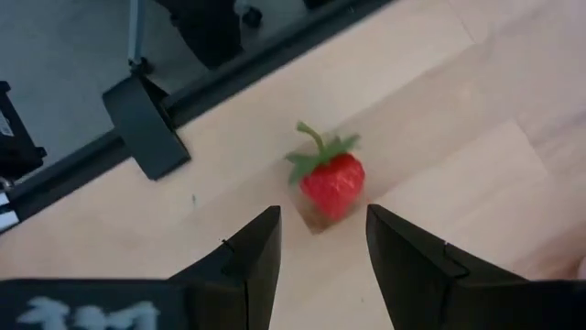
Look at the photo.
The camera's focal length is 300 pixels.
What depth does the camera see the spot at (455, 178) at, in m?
0.166 metres

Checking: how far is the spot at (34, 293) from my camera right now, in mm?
34 millimetres

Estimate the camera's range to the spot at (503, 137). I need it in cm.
16.7 centimetres

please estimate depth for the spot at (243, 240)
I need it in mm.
75 millimetres

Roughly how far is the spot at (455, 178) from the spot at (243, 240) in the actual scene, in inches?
5.5 inches

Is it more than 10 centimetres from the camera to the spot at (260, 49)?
Yes

